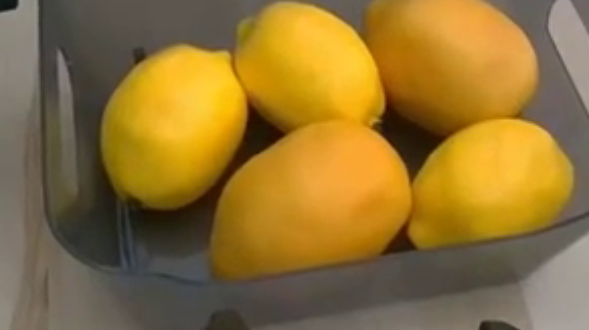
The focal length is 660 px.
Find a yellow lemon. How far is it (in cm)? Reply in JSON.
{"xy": [304, 63], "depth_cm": 25.0}
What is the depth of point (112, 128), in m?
0.239
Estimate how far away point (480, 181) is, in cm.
22.9
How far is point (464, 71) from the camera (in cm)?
25.2
